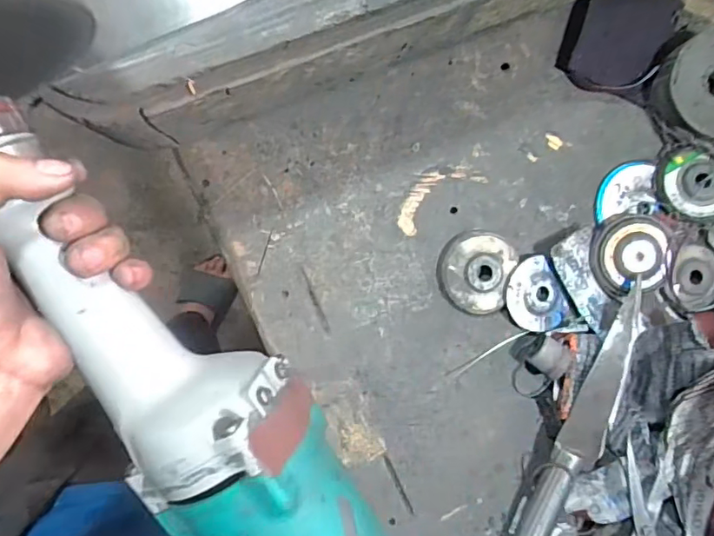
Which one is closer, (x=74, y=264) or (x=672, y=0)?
(x=74, y=264)

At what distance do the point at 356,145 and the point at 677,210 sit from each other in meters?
0.331

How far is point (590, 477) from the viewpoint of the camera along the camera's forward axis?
53.3cm

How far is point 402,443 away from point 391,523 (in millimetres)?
78

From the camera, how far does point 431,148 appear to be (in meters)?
0.533

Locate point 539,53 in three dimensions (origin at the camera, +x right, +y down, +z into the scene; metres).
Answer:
(0.184, -0.215, 0.534)

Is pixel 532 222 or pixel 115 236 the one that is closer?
pixel 115 236

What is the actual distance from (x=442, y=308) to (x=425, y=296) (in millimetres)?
22

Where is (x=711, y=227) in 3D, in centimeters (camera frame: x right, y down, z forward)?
(36.8, -4.2, 53.7)

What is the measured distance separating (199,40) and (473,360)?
14.67 inches

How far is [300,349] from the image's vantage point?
0.528 metres

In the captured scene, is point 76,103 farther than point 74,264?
Yes

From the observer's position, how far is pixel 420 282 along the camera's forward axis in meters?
0.537

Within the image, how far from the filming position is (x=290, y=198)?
1.721 ft

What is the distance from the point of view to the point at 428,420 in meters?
0.545

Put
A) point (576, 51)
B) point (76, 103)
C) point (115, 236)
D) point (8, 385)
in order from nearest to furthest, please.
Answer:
point (8, 385) → point (115, 236) → point (76, 103) → point (576, 51)

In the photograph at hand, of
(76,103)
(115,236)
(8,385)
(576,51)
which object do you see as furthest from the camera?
(576,51)

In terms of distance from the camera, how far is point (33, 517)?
45.2 centimetres

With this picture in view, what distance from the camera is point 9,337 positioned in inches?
10.32

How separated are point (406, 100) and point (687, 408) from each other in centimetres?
40.0

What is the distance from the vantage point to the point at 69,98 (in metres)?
0.371

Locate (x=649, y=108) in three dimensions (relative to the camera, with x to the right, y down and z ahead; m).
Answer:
(0.300, -0.164, 0.537)

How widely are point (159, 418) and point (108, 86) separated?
0.717 ft
